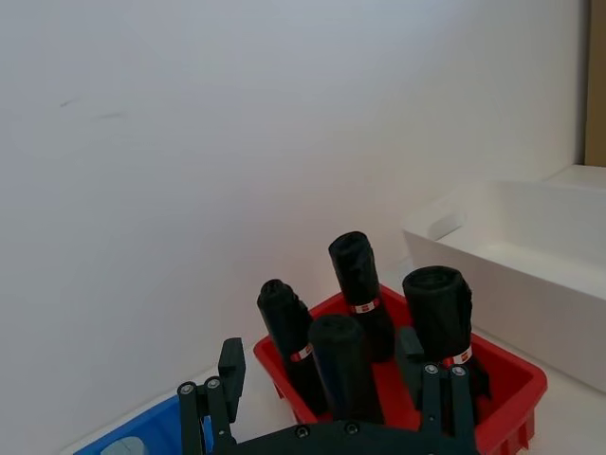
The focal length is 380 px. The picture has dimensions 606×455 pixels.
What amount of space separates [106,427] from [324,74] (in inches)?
20.89

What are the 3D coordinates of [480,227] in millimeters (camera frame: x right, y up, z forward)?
(276, 1, 578)

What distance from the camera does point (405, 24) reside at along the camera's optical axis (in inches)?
21.14

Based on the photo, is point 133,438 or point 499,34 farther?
point 499,34

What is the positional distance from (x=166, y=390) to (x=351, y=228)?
0.34 metres

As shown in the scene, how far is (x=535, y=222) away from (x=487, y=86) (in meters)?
0.27

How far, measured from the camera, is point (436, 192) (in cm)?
64.4

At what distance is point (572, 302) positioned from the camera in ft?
1.03

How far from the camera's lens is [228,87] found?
444mm

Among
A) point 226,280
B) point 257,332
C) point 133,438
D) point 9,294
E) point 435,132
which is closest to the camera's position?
point 133,438

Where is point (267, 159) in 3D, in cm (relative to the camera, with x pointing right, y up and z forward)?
(-4.6, 8.9, 48.8)

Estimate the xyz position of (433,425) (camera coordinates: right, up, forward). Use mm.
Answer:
(49, -74, 139)

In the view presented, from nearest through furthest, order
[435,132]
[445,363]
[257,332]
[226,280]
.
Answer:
[445,363], [226,280], [257,332], [435,132]

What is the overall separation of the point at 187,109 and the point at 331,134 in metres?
0.20

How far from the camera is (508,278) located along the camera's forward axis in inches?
14.31

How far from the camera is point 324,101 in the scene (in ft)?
1.66

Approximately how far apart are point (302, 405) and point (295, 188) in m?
0.28

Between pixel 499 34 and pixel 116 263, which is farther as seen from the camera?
pixel 499 34

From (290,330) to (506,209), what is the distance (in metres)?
0.40

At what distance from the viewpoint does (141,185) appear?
0.42 m

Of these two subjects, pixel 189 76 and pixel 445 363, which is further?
pixel 189 76

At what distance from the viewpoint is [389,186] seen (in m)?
0.59

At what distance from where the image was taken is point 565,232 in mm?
493
